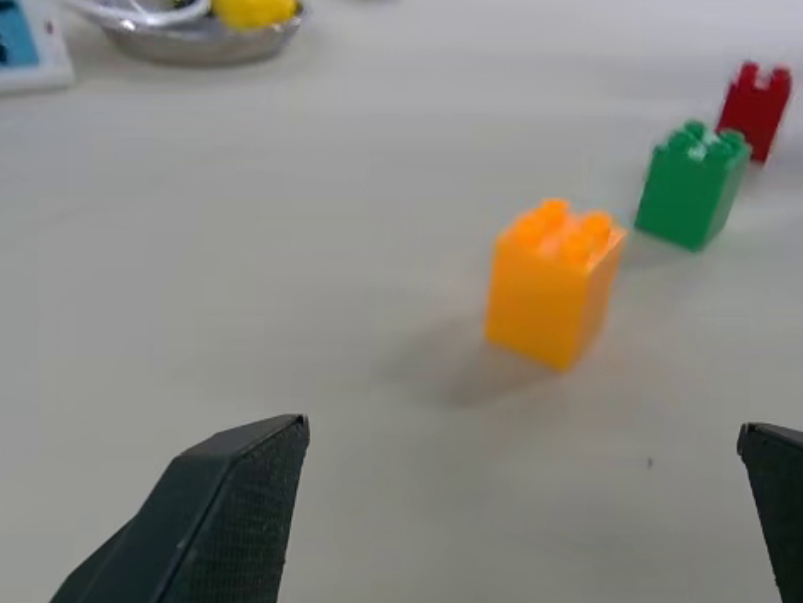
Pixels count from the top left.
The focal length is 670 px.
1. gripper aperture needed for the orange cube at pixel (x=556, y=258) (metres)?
0.039 m.
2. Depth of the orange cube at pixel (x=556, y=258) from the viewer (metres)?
0.203 m.
